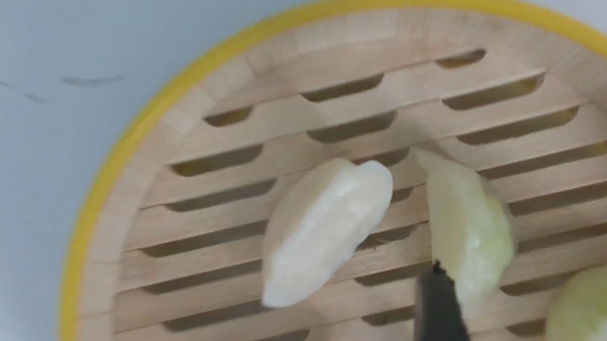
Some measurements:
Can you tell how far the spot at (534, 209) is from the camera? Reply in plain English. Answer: Roughly 24.2 centimetres.
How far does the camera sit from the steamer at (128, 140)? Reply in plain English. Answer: Around 22.8 centimetres.
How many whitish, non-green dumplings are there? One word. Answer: One
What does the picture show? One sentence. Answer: A round, slatted wooden tray with a yellow rim holds a whitish dumpling-like item and two greenish ones, with a dark blurry object at the bottom edge.
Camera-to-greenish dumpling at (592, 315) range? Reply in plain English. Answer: It's 21.3 centimetres away.
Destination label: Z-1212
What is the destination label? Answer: The destination label is Z-1212.
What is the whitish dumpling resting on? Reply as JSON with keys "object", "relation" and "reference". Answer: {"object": "whitish dumpling", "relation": "on", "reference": "slatted wooden tray"}
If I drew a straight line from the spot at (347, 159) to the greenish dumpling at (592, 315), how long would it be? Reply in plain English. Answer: The distance is about 10.2 centimetres.
